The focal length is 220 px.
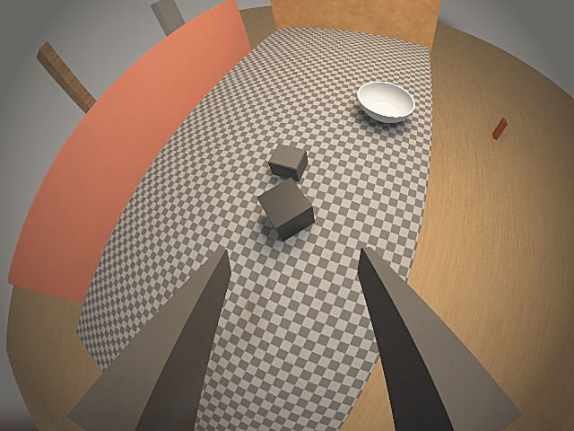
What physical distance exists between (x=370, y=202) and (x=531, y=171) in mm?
2075

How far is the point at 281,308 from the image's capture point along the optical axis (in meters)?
0.29

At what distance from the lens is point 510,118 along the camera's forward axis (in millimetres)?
1270

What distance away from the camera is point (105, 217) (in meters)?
0.52

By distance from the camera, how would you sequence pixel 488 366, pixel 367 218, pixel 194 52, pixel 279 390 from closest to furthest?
pixel 279 390 → pixel 367 218 → pixel 194 52 → pixel 488 366

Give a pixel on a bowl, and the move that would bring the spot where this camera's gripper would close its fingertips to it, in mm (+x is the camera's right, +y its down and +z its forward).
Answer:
[386, 101], offset (204, -258, 298)

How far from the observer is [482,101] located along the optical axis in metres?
1.39

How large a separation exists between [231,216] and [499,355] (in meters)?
1.57

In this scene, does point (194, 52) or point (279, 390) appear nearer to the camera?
point (279, 390)

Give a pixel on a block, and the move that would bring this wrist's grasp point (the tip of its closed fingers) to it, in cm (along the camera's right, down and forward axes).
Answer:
(288, 162), offset (-0.1, -10.2, 23.4)

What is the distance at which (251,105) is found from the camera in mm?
464

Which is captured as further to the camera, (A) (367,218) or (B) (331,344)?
(A) (367,218)

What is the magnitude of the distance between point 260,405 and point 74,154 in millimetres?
665

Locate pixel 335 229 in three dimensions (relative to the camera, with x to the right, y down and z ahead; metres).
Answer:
(0.070, 0.020, 0.317)

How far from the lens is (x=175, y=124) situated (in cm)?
65.9

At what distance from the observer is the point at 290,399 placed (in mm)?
231

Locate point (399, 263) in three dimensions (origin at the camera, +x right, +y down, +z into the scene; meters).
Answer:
(0.156, 0.067, 0.280)

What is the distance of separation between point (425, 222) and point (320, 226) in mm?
1076

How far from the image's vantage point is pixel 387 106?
39.3 cm
